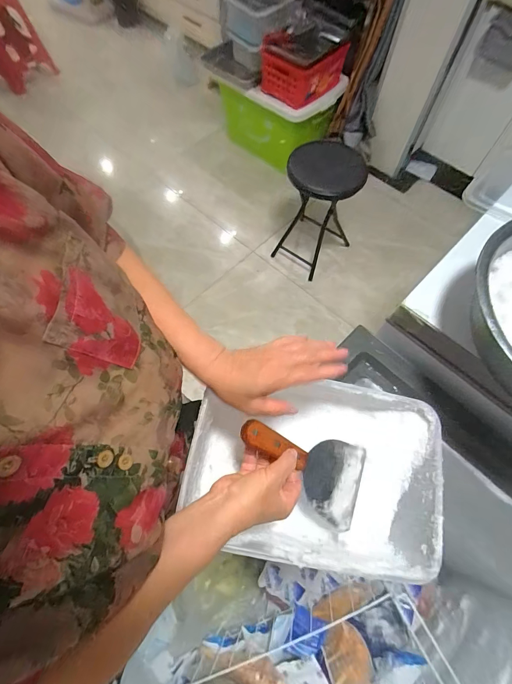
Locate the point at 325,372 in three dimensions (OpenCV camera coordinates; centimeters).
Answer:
(7.9, 3.5, 37.6)

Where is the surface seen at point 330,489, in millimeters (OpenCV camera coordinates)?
(98, 193, 437)

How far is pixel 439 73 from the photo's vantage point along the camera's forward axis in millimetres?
1469

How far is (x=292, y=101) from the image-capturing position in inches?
63.06

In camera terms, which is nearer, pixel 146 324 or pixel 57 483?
pixel 57 483

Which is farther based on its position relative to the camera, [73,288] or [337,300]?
[337,300]

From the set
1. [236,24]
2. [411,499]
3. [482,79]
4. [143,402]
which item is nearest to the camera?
[143,402]

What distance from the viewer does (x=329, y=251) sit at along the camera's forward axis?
1.55m

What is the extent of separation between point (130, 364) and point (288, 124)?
5.637 feet

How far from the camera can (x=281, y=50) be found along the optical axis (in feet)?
4.63

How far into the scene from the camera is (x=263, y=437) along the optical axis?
39.6 centimetres

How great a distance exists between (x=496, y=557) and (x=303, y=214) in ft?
4.53

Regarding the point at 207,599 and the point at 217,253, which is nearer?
the point at 207,599

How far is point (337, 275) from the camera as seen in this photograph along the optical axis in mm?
1537

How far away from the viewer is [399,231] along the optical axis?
160.9 cm

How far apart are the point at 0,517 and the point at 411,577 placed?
0.41m

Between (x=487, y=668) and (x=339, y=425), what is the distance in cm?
62.4

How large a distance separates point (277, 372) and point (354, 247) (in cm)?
138.7

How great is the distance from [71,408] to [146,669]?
100.3cm

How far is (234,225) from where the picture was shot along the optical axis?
183.3cm

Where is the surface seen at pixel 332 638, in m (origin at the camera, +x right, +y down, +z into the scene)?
(0.174, 0.673, 0.754)

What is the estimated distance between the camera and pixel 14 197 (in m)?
0.20

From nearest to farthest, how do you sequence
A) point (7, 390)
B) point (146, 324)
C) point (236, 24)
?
point (7, 390) → point (146, 324) → point (236, 24)
